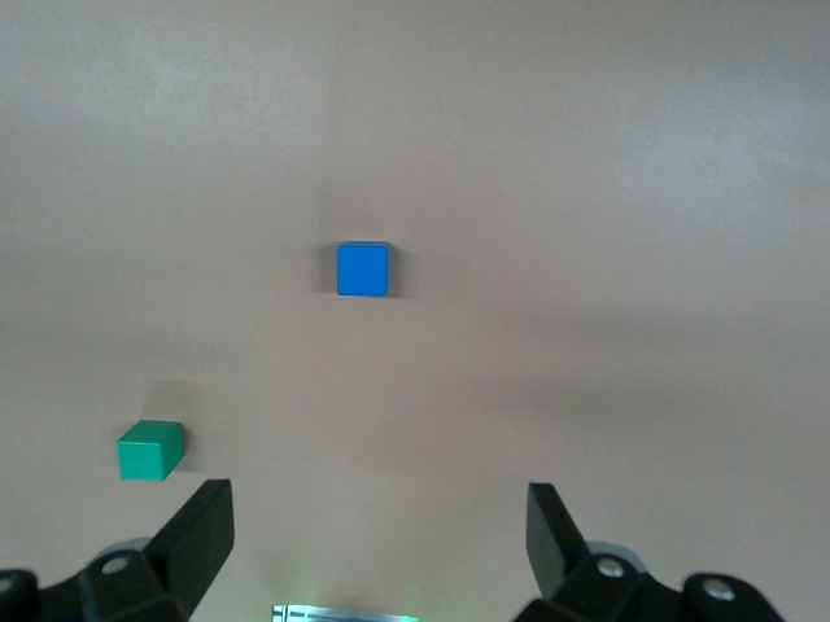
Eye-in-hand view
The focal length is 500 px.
How far ahead along the tool axis is the blue block seen at 361,259 from the TCP, in cm? Roughly is fine. Don't use digits.
Thirty-four centimetres.
Shift needed to aim at the blue block seen at 361,259, excluding any forward motion, in cm? Roughly is fine. Don't use digits.
Four centimetres left, seven centimetres up.
